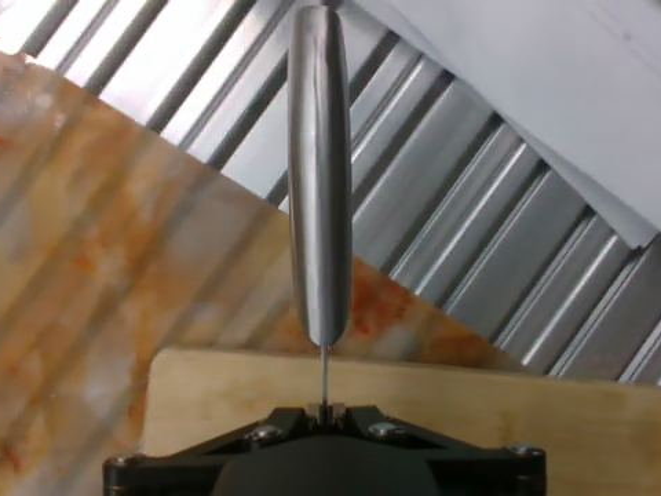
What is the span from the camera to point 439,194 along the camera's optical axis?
37.7 cm

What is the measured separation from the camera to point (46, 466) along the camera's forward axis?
35.7cm

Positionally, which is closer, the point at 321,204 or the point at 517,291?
the point at 321,204

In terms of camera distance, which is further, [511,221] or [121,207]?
[511,221]

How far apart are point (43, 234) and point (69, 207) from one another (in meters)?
0.02

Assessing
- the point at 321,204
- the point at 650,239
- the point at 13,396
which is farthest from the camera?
the point at 650,239

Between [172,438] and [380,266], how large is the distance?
0.15 m

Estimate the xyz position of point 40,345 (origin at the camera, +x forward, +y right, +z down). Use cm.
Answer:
(35.5, -16.4, 5.5)

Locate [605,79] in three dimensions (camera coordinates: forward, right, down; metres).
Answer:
(0.376, 0.166, -0.102)

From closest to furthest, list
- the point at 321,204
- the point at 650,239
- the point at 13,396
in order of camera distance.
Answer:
1. the point at 321,204
2. the point at 13,396
3. the point at 650,239

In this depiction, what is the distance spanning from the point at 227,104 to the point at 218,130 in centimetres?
1.6

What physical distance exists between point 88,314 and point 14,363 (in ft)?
0.16

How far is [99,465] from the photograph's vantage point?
359 millimetres

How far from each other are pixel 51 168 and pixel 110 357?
11.2 cm

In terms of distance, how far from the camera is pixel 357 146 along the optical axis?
1.218ft

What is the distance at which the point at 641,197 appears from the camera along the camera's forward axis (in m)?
0.38

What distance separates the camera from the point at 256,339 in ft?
1.20

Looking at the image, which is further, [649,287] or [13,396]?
[649,287]

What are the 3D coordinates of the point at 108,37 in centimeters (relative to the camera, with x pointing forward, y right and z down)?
(35.6, -12.6, -11.9)

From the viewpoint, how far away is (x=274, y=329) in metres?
0.37

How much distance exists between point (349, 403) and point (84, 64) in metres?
0.24

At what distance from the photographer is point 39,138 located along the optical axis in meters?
0.35

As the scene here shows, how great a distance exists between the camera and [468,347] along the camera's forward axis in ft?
1.24
